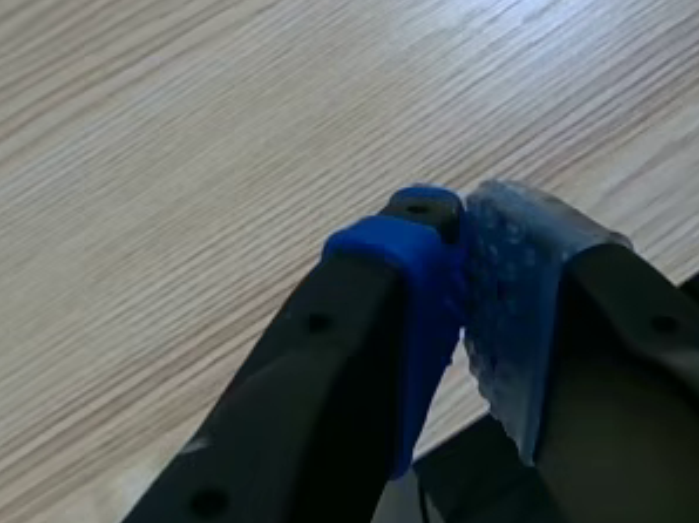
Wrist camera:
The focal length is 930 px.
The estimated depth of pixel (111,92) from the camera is 24.9 cm.
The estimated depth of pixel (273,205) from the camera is 23.6 cm.
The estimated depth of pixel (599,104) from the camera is 22.8 cm.
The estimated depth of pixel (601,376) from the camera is 9.3 cm.
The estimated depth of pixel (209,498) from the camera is 7.1 cm.
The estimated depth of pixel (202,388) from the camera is 23.0 cm.
